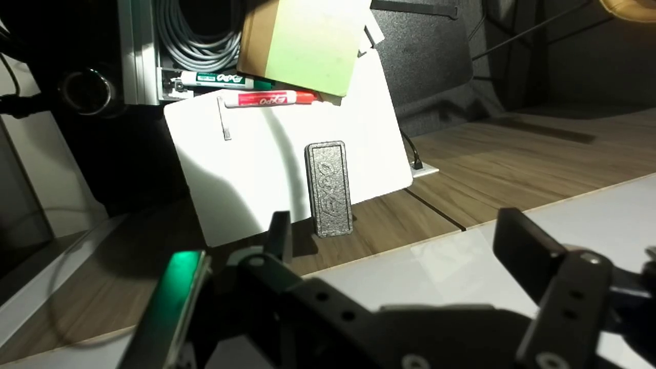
Q1. If the frame were rotated by one half-turn, where would the thin dark strip sit relative to the duster, left or right?
A1. right

Q2. With the camera held level facing north, which way from centre lies the thin dark strip, east or west?
A2. west

Q3. Which side edge of the image, left or right, would the green marker at <220, 80> reach first if pushed sideways along the shortest route out?
A3. left

Q4. If the green marker at <220, 80> must leave the photo by the nearest side, which way does it travel, right or left?
A4. left

